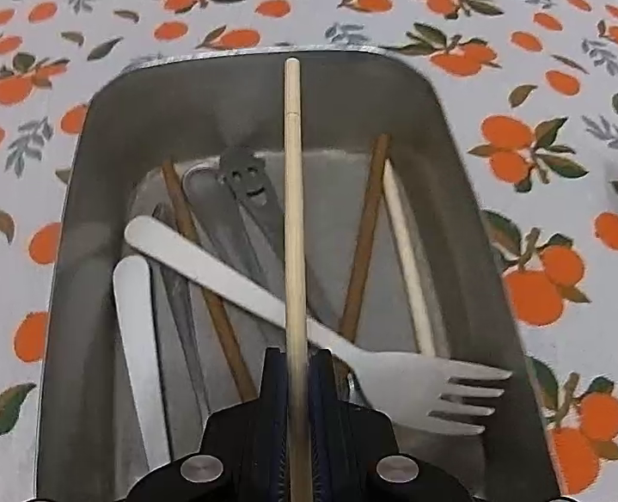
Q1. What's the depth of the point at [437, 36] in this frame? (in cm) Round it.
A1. 28cm, roughly.

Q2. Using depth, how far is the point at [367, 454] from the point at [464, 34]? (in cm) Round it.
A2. About 27cm, straight-line.

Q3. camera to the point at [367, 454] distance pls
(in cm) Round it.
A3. It's 8cm away.

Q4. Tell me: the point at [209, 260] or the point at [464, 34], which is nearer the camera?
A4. The point at [209, 260], it seems.

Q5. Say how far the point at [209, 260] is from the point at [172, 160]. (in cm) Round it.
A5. About 6cm.

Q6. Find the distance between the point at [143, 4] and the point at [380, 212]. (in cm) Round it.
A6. My estimate is 21cm.

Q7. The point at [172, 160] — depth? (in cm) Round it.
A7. The depth is 22cm.

